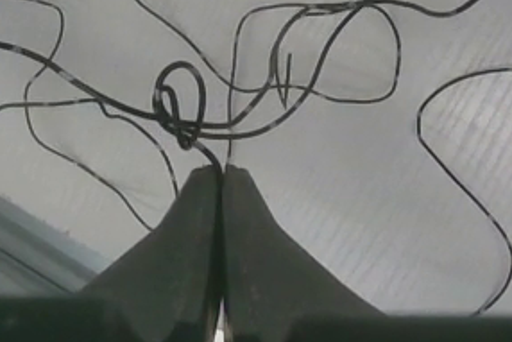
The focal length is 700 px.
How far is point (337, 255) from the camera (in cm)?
34.6
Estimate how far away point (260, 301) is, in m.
0.08
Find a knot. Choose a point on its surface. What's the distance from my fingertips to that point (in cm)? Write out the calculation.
Where the fingertips would meet: at (220, 181), depth ≈ 14.9 cm
Knot: at (167, 102), depth ≈ 35.5 cm
Forward = object depth - fingertip depth = 35.5 - 14.9 = 20.6 cm
Right of the fingertips ≈ -2.9 cm
Down from the fingertips ≈ -1.5 cm
Distance = √(forward² + right² + down²) = √(20.6² + (-2.9)² + (-1.5)²) = 20.9 cm
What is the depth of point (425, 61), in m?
0.33
